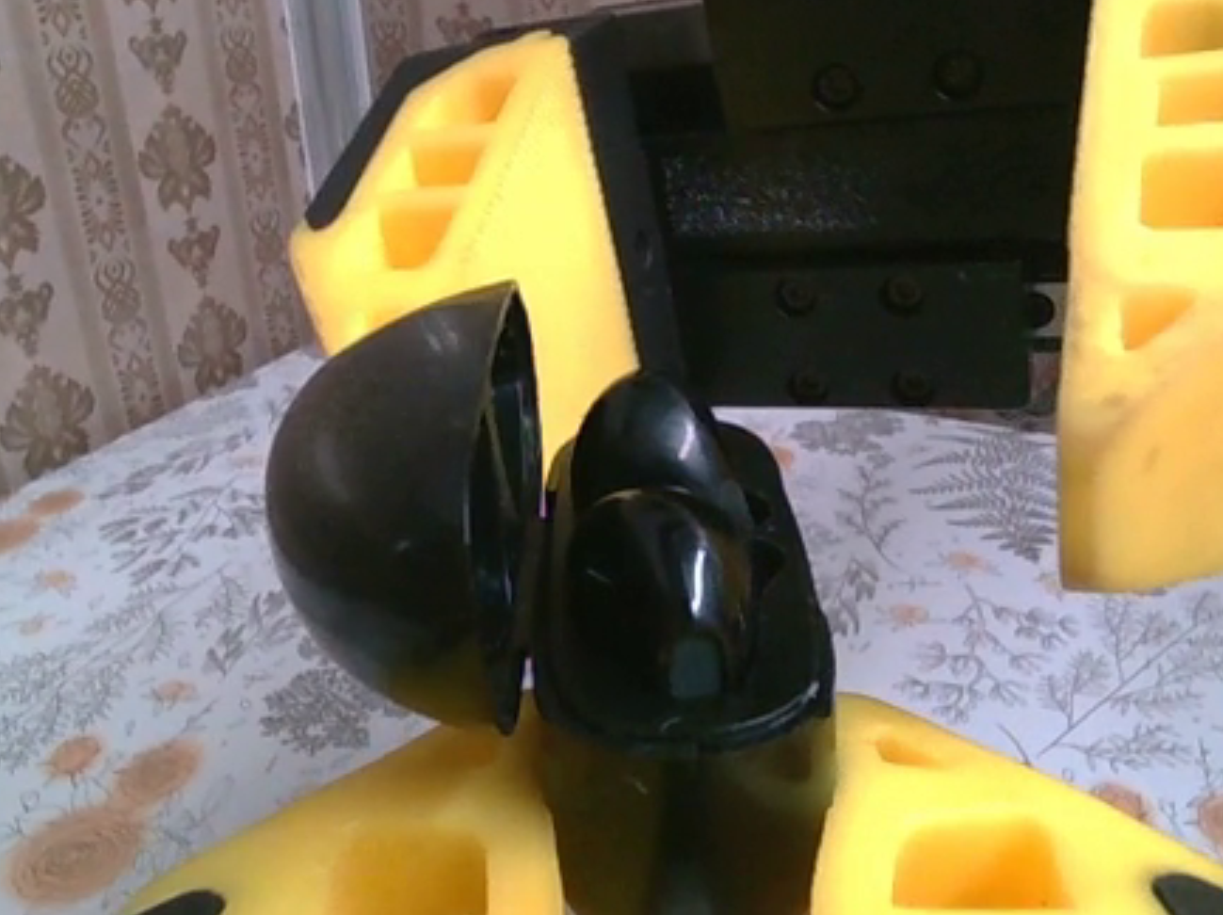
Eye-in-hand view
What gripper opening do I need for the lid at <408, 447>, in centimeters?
Approximately 1.8 cm.
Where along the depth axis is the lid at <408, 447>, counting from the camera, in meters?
The depth is 0.068 m.
